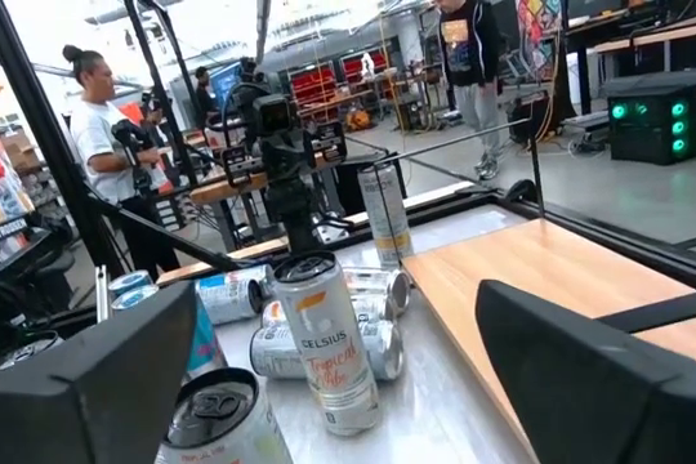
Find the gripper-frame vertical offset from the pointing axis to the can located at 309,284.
9.5 cm down
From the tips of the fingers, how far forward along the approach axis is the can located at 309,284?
19.1 cm
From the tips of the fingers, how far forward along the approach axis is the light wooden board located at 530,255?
33.7 cm
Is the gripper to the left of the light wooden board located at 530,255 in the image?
yes
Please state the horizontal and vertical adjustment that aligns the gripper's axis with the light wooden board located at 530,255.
24.7 cm right, 13.7 cm down
